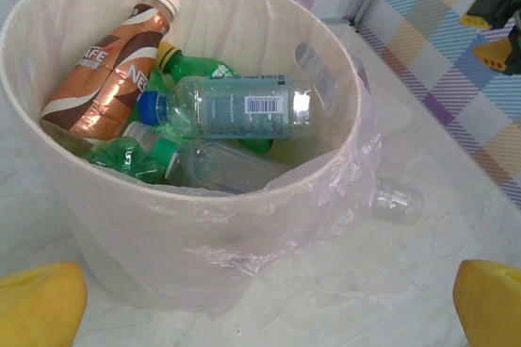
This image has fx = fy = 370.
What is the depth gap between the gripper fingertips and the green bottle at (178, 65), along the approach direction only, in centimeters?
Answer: 32.4
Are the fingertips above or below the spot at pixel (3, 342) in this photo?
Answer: above
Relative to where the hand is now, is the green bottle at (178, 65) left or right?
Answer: left
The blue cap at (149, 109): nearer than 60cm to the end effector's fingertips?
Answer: yes
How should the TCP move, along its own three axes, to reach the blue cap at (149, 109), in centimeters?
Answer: left 10.8 / down 5.1 / forward 25.2
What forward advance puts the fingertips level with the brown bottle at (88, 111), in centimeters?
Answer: 20.7
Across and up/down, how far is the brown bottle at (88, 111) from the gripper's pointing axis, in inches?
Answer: left 5.6 / down 1.4
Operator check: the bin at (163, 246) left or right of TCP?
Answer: left
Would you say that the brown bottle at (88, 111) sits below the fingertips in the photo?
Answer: no
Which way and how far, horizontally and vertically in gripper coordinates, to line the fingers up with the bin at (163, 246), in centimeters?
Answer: left 5.7 / down 6.7
